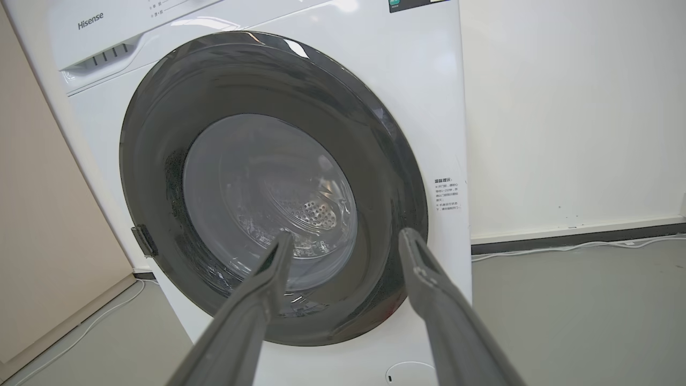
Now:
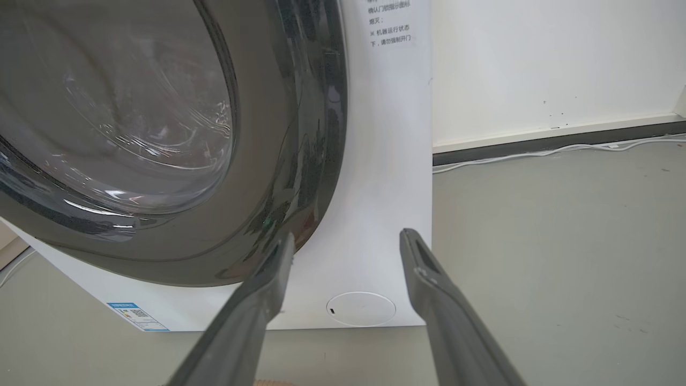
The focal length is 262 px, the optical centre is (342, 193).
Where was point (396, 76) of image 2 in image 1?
[450, 224]
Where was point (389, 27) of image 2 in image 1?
[446, 203]
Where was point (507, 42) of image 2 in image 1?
[521, 163]
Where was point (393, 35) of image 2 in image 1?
[448, 206]
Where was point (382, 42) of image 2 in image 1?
[443, 208]
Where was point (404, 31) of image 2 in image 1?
[454, 205]
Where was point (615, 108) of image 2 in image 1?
[623, 211]
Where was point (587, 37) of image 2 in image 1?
[587, 160]
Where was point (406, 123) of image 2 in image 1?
[455, 247]
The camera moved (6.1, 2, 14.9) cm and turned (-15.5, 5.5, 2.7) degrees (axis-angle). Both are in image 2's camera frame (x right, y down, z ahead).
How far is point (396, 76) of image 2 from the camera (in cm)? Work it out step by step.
In image 1: (450, 224)
Lens distortion: small
Without the rotation = (450, 224) rotated by (15.5, -5.5, -2.7) degrees = (422, 148)
Disparity in y = 148 − 76 = 72 px
Pixels from centre = 148 − 193 = -45 px
Depth = (focal length × move down − pixels from centre × move ahead) ÷ disparity = (262 × 2 − (-45) × 14.9) ÷ 72 = (524 − (-670.5)) ÷ 72 = 1194.5 ÷ 72 = 16.6 cm
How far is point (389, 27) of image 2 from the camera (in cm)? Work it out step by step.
In image 1: (446, 203)
Lens distortion: small
Without the rotation = (446, 203) rotated by (15.5, -5.5, -2.7) degrees = (419, 127)
Disparity in y = 127 − 27 = 100 px
Pixels from centre = 127 − 193 = -66 px
Depth = (focal length × move down − pixels from centre × move ahead) ÷ disparity = (262 × 2 − (-66) × 14.9) ÷ 100 = (524 − (-983.4)) ÷ 100 = 1507.4 ÷ 100 = 15.1 cm
